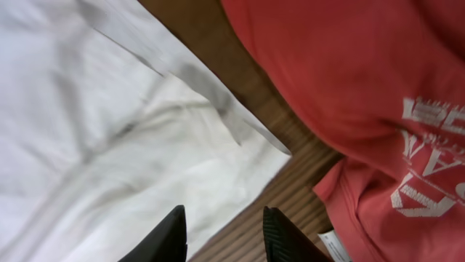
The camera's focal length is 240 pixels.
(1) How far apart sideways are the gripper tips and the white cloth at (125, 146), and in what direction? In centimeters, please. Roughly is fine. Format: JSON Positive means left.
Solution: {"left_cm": 10}
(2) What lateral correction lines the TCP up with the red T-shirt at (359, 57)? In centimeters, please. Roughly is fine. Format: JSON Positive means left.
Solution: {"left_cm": -9}
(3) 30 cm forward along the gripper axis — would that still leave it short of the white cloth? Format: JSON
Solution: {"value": false}
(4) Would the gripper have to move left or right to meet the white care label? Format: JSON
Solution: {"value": "right"}
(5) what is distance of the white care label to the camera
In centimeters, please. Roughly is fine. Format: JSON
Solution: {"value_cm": 20}
